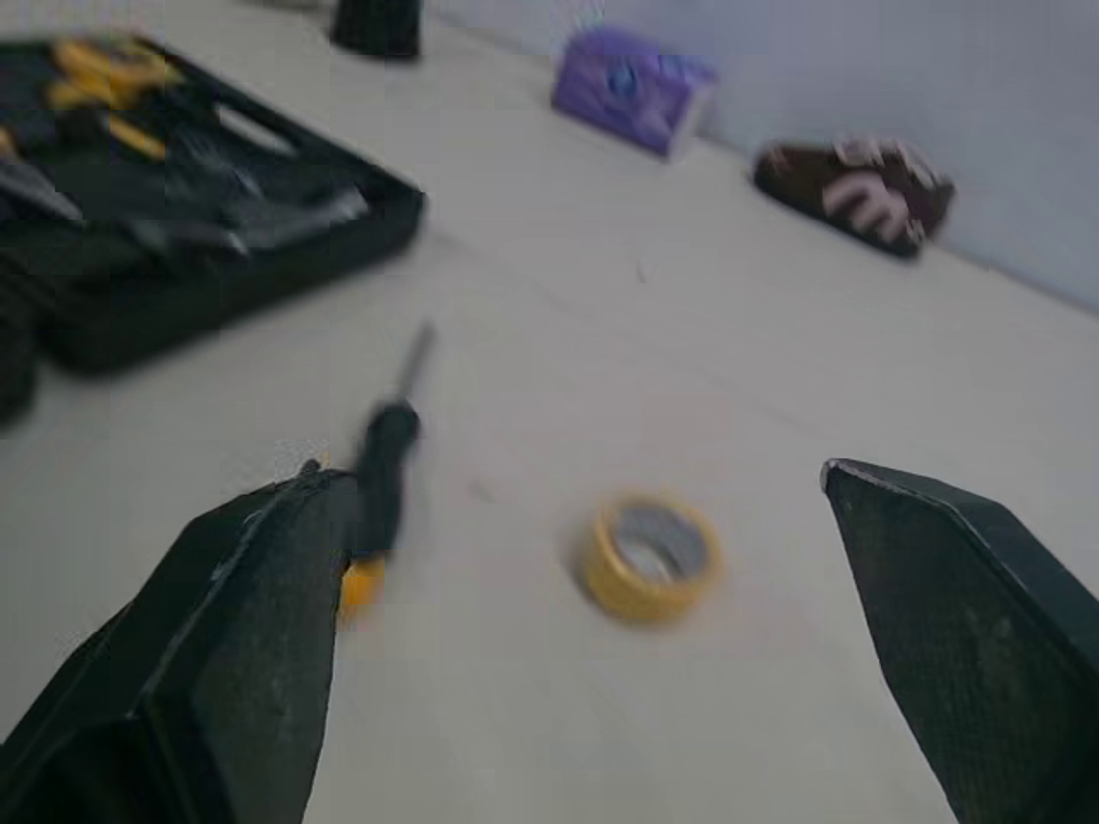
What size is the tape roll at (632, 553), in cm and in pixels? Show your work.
Physical span ≈ 3.9 cm
Opposite edges: (591, 537), (710, 585)
Span in the image = √((710 - 591)² + (585 - 537)²) = 128 px
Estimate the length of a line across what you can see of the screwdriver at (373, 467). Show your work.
Physical span ≈ 1.5 cm
Opposite edges: (355, 464), (402, 474)
Span in the image = √((402 - 355)² + (474 - 464)²) = 48 px
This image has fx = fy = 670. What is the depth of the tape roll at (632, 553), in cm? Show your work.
Distance = focal length × physical span / span in the image = 670 × 3.9 / 128 = 20.4 cm
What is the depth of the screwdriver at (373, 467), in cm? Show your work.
Distance = focal length × physical span / span in the image = 670 × 1.5 / 48 = 20.9 cm
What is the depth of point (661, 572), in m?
0.208
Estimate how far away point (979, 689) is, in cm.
6.7
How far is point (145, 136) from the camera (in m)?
0.315
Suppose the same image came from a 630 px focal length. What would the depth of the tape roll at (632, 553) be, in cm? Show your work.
Distance = focal length × physical span / span in the image = 630 × 3.9 / 128 = 19.2 cm
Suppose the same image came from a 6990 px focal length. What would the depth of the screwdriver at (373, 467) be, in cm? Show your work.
Distance = focal length × physical span / span in the image = 6990 × 1.5 / 48 = 218.4 cm
